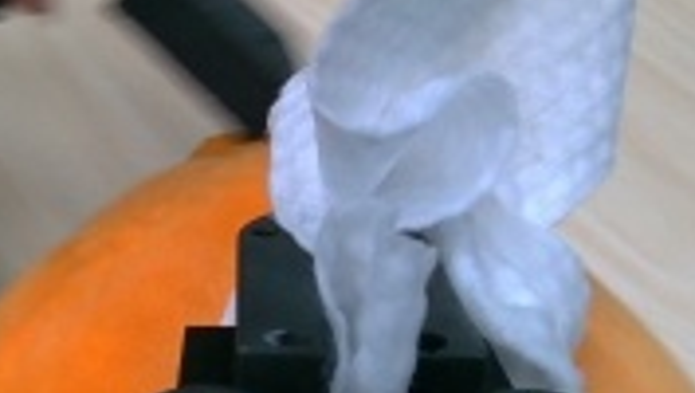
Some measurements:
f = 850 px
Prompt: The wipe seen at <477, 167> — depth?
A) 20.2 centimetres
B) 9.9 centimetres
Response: B)

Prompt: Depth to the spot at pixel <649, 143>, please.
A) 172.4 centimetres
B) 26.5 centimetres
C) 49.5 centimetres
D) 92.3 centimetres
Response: B)

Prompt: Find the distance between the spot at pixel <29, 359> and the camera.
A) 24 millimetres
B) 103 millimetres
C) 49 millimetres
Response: B)

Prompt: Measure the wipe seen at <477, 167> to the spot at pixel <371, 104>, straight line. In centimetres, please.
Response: 1.6 centimetres

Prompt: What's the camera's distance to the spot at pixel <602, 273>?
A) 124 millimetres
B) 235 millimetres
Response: B)

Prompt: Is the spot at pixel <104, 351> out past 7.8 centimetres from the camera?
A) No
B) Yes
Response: B)

